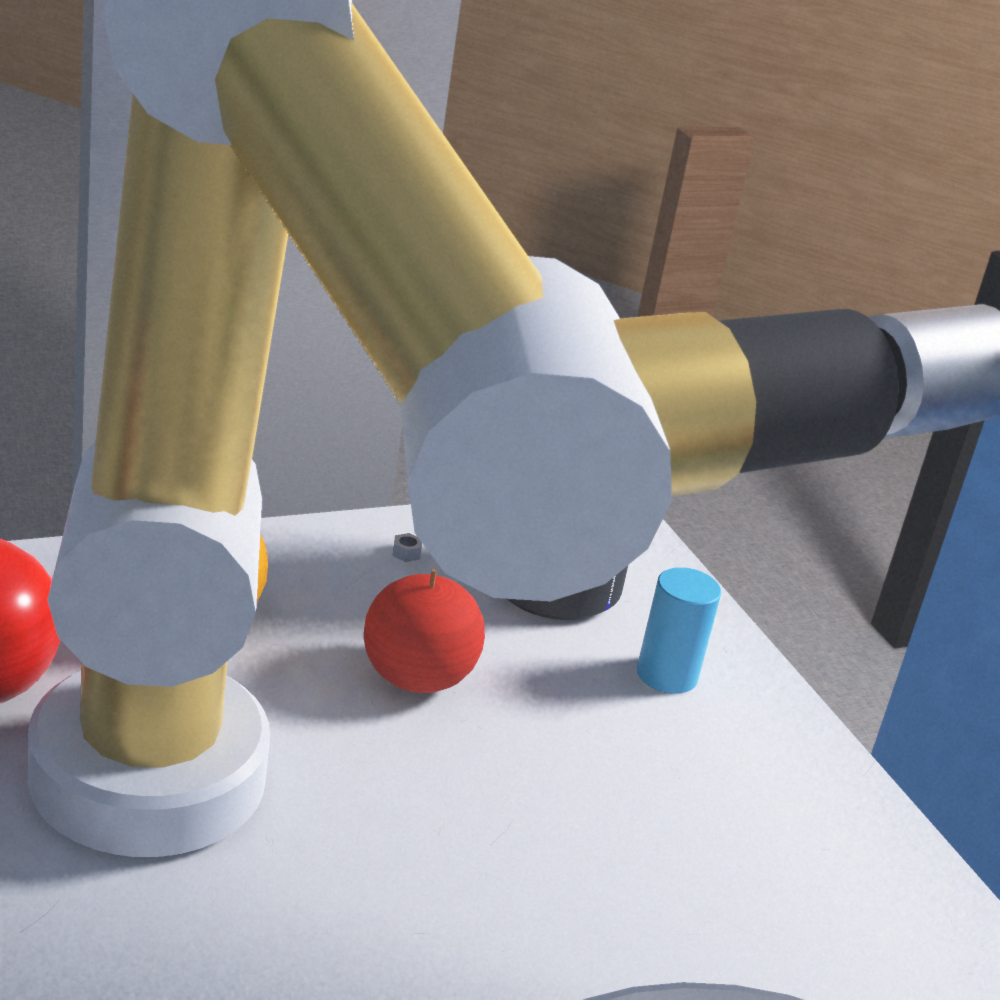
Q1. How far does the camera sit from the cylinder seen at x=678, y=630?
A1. 855 millimeters

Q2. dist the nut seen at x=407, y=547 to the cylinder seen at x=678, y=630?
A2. 175 millimeters

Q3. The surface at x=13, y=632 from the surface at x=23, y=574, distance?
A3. 29 millimeters

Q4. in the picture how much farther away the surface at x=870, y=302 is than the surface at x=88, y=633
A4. 2582 millimeters

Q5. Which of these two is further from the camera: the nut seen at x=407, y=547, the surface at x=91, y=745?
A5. the nut seen at x=407, y=547

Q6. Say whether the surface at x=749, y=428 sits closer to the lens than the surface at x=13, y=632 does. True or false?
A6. true

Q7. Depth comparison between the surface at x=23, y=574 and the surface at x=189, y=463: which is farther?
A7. the surface at x=23, y=574

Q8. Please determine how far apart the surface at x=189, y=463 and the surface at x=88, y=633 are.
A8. 83 millimeters

